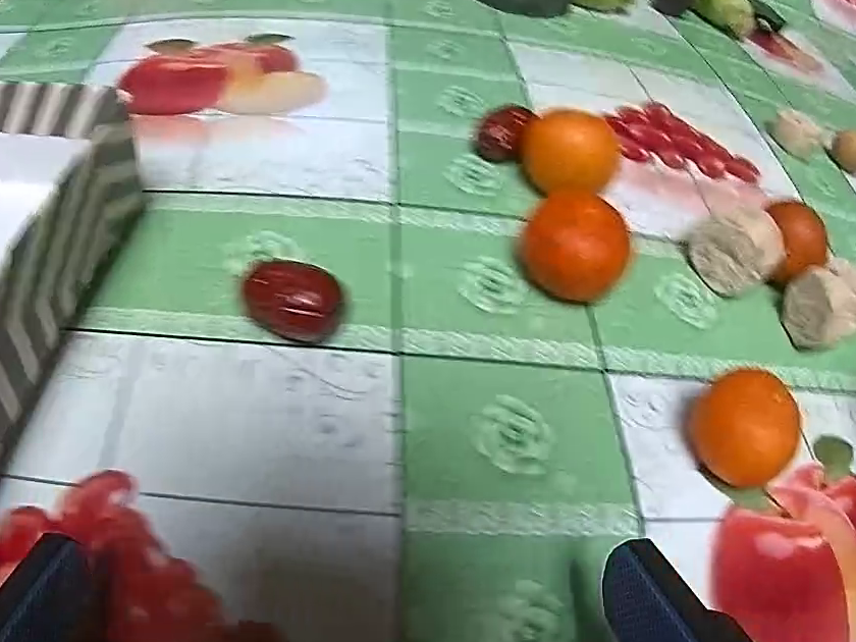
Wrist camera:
Is the red date at (291, 301) slimmer than 50 mm? Yep
Should the red date at (291, 301) go left or right if it is to be horizontally centred in this photo? Right
